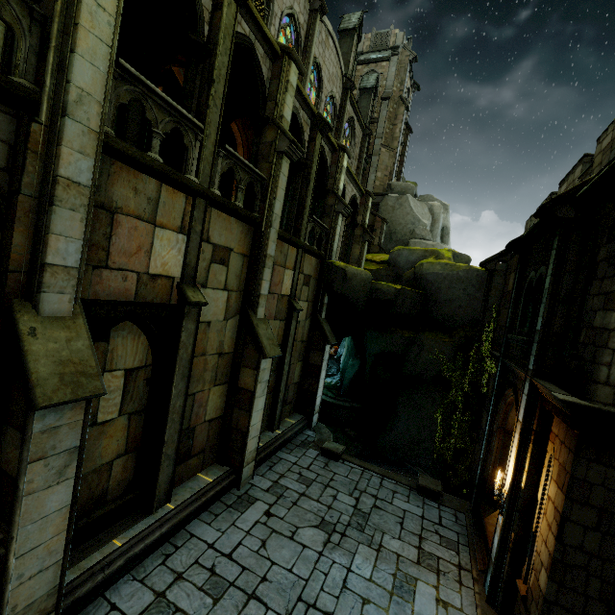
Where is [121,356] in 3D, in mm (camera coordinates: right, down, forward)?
(-3968, 1056, 6562)

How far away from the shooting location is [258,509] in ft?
30.4

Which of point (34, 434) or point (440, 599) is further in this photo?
point (440, 599)

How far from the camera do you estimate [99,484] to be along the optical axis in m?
6.61

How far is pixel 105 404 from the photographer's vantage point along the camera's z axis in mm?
6410

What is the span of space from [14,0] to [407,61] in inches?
1395

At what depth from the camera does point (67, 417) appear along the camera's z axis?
478cm

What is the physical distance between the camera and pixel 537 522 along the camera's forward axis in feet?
21.6

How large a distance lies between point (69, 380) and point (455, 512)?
12.3 meters

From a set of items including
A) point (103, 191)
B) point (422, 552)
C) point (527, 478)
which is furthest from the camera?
point (422, 552)

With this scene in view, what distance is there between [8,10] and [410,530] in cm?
1412

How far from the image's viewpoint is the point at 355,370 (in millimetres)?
21422

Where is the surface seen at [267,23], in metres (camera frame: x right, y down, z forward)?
(-1.77, -12.63, 13.68)

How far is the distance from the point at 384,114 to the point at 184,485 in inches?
1310

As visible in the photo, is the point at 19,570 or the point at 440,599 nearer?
the point at 19,570

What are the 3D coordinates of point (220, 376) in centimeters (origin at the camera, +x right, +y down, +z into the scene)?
(-276, 218, 977)

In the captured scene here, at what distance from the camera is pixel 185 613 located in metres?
6.07

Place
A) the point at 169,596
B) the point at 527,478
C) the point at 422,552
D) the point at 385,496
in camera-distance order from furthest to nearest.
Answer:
the point at 385,496, the point at 422,552, the point at 527,478, the point at 169,596

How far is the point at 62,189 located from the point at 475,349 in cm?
1582

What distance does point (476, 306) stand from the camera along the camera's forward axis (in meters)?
17.2

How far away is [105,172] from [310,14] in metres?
17.4

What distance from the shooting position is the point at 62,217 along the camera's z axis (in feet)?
15.5

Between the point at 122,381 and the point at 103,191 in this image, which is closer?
the point at 103,191
